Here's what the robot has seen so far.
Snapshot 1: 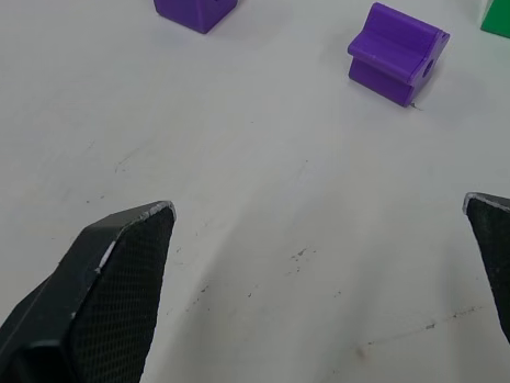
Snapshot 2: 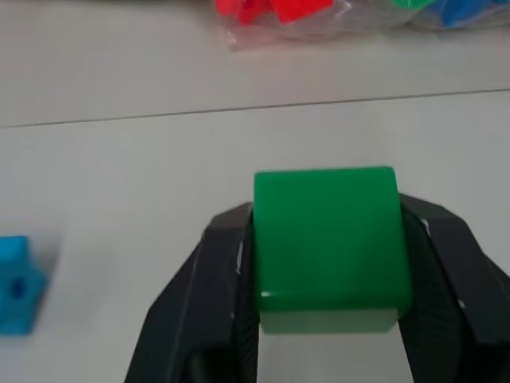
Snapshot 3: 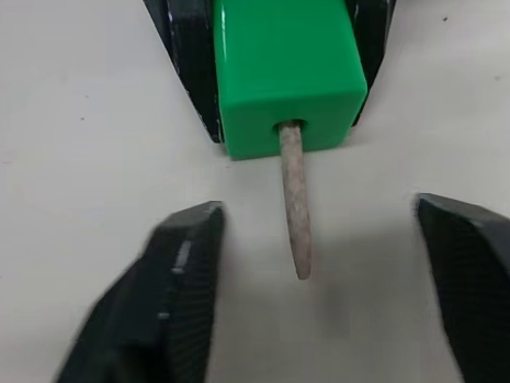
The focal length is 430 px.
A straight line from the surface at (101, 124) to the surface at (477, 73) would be 9.8 centimeters long.
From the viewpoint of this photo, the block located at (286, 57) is 8.3 centimeters away.
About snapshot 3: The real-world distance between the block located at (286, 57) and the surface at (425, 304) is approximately 6.0 centimeters.
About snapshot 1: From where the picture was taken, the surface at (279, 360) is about 12.6 centimeters away.
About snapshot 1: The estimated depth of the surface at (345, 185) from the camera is 16.0 centimeters.
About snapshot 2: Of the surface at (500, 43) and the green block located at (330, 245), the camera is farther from the surface at (500, 43).
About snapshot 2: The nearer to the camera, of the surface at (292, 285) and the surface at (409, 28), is the surface at (292, 285).
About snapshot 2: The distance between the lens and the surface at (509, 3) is 21.4 centimeters.
